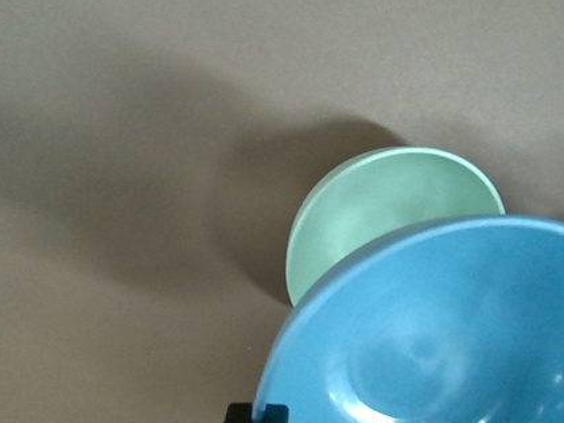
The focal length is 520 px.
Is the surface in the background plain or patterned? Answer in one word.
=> Plain
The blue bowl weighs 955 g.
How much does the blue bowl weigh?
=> The blue bowl weighs 955 g.
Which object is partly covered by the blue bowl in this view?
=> The green bowl is partly covered by the blue bowl.
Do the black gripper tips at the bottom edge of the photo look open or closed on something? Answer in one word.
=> Closed
Can you tell how far the spot at (4,359) is from the camera? In inches, please.
=> Looks like 13.4 inches.
Work out which of the blue bowl near (486,379) and the green bowl near (380,213) is closer to the camera.
=> The blue bowl, by the look of it.
